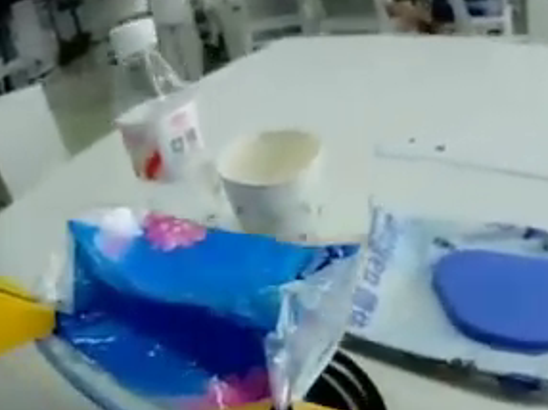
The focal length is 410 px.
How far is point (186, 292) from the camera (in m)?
0.15
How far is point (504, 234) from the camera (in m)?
0.25
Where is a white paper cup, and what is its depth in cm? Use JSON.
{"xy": [280, 161], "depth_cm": 27.2}
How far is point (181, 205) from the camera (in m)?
0.30
